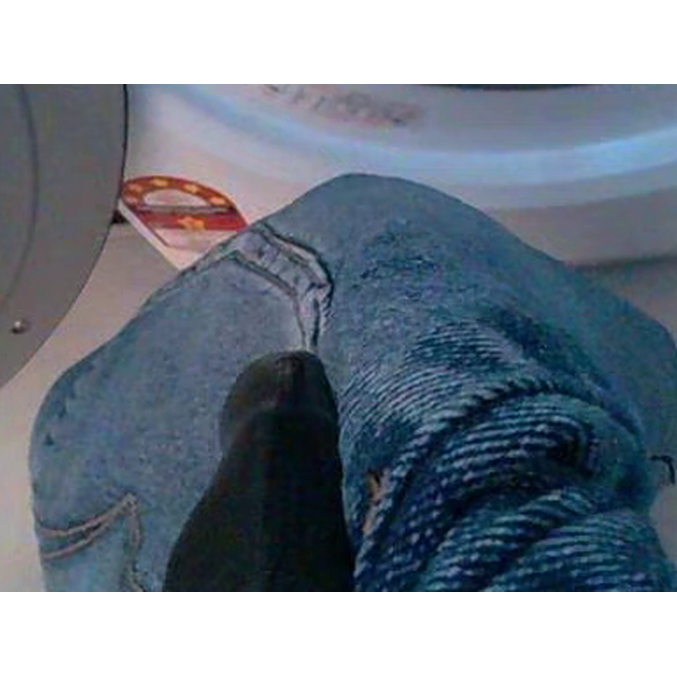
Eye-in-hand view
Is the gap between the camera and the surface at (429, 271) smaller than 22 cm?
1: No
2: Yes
2

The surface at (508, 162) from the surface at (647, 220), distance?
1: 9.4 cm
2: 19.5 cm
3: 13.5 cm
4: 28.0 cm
1

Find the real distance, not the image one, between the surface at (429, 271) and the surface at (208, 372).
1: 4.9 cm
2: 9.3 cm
1

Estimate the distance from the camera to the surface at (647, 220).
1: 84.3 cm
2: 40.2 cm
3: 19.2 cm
2

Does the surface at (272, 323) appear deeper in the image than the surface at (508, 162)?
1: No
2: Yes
1

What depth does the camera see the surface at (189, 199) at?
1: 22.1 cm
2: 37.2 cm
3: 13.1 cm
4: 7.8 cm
2

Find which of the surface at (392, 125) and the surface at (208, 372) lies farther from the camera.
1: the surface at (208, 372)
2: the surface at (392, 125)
2

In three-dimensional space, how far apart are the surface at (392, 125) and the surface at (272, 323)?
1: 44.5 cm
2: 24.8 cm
2

